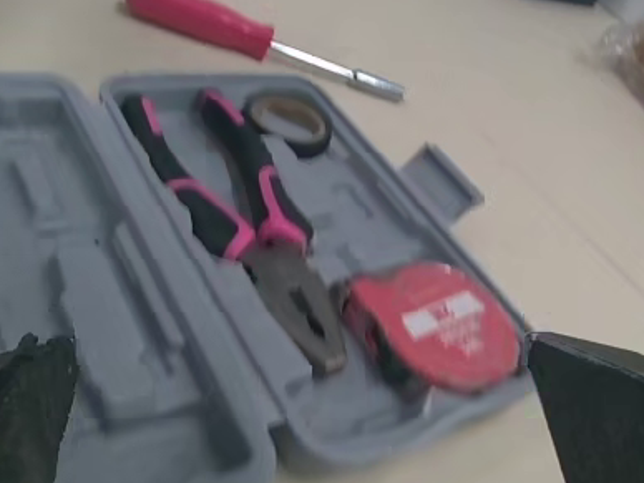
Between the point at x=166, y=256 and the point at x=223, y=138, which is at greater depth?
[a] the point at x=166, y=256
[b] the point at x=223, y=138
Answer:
b
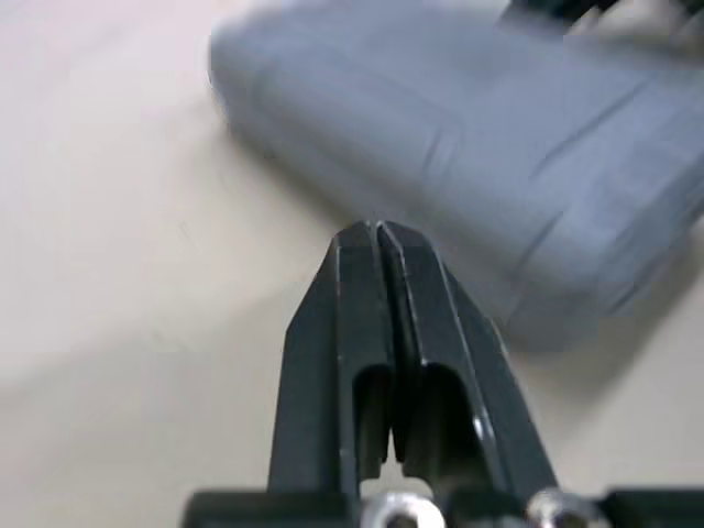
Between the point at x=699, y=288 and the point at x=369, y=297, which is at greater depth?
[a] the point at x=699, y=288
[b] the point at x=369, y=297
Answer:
a
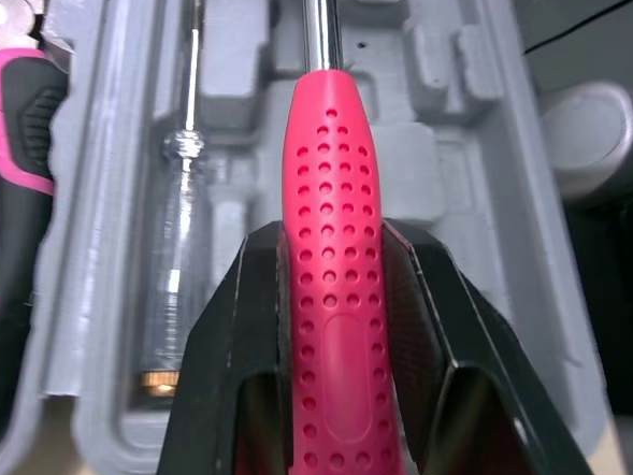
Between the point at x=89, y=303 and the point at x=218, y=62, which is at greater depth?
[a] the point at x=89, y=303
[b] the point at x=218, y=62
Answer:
b
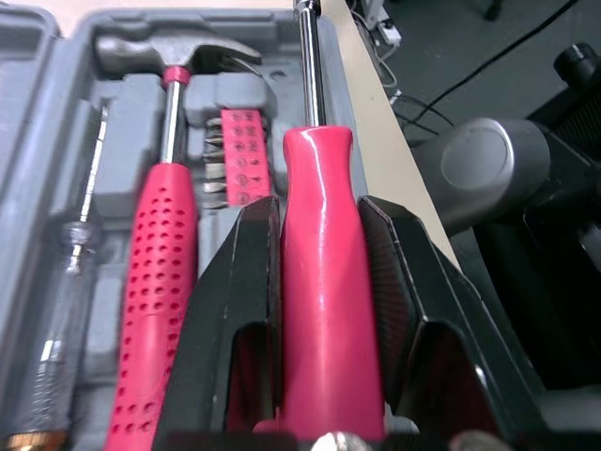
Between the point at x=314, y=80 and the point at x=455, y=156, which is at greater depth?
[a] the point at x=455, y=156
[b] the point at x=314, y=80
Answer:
a
